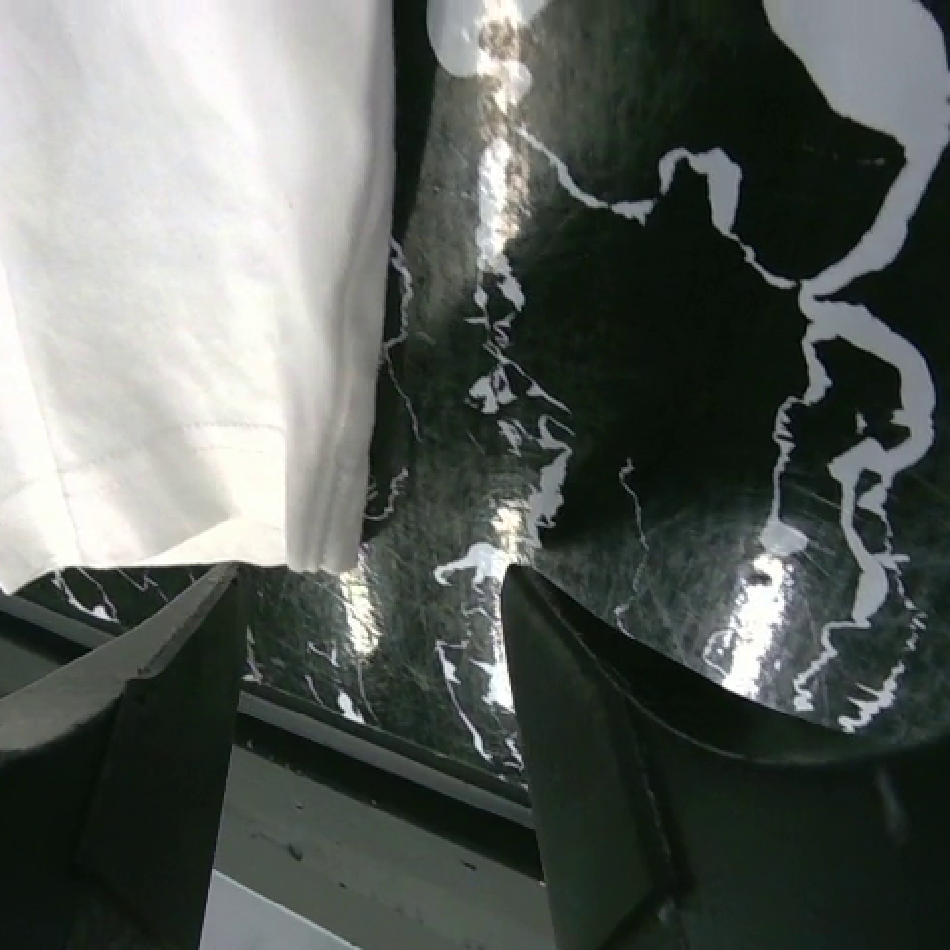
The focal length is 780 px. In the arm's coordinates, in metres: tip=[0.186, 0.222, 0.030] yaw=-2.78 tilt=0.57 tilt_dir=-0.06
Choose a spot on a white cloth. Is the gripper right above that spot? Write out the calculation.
White cloth: at (82, 228)
Spot straight below the gripper: (425, 521)
Error right in the image: about -0.073 m
Error up in the image: about 0.053 m
Image right, in the arm's axes = (cos(yaw), sin(yaw)) = (cos(-2.78), sin(-2.78)) = (-0.935, -0.354)
Image up, in the arm's axes = (-sin(yaw), cos(yaw)) = (0.354, -0.935)
Move = error right * image right + error up * image up = -0.073 * (-0.935, -0.354) + 0.053 * (0.354, -0.935) = (0.087, -0.024) m
Goal = tip + move = (0.186, 0.222) + (0.087, -0.024) = (0.273, 0.198) m
Length of the move = sqrt(0.087^2 + (-0.024)^2) = 0.090 m
Lined up (within 0.02 m)? 0.090 >= 0.02, so no
